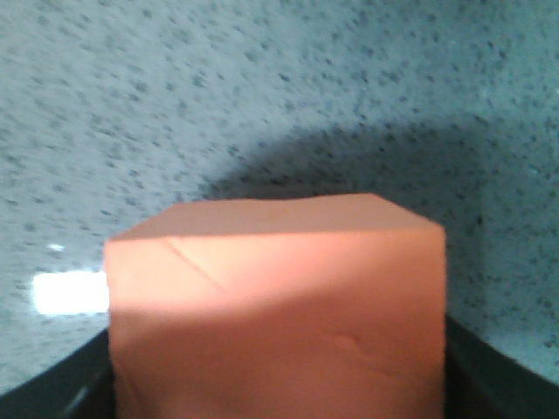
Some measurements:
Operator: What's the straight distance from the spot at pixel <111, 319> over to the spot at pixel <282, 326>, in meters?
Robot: The distance is about 0.029 m.
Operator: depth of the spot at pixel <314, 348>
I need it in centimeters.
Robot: About 7.2 cm.
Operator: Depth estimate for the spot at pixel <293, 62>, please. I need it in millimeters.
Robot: The camera is 143 mm from the spot at pixel <293, 62>.
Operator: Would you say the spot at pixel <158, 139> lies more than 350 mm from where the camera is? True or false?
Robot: false
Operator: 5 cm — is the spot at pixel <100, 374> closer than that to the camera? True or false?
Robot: false
